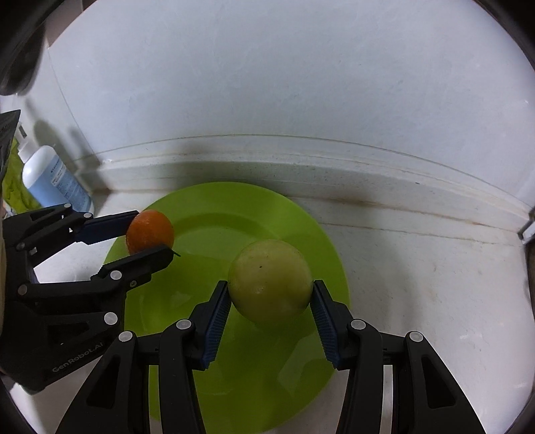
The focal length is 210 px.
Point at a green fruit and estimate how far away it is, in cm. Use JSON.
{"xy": [270, 279], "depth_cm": 9.4}
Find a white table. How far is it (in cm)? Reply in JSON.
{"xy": [418, 267], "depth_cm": 16.0}
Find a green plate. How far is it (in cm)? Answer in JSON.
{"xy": [234, 207], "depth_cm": 18.3}
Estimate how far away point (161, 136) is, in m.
0.172
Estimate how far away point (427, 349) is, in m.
0.052
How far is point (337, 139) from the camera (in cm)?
15.8
